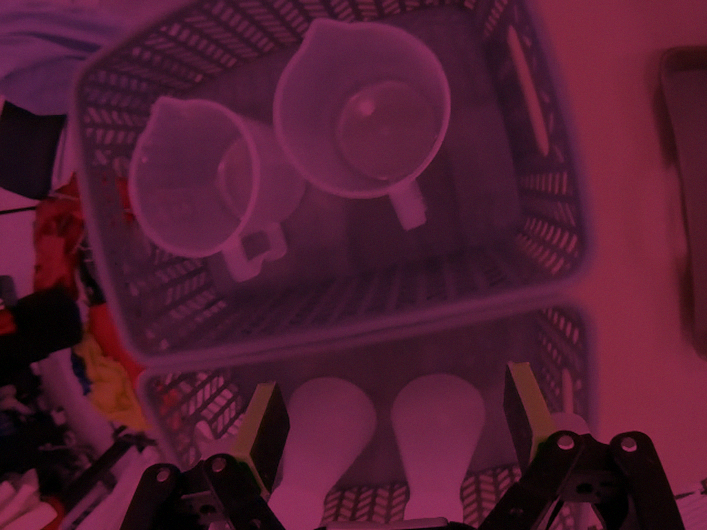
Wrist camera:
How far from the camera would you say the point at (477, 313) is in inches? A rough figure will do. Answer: Maybe 8 in.
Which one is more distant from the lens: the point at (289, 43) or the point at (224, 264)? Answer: That's the point at (224, 264).
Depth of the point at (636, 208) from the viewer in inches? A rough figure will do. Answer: Maybe 11 in.
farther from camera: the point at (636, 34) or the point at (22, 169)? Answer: I think the point at (22, 169).
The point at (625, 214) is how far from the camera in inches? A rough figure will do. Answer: The camera is 11 in from the point at (625, 214).
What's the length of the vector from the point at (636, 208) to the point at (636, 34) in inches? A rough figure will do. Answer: About 6 in apart.
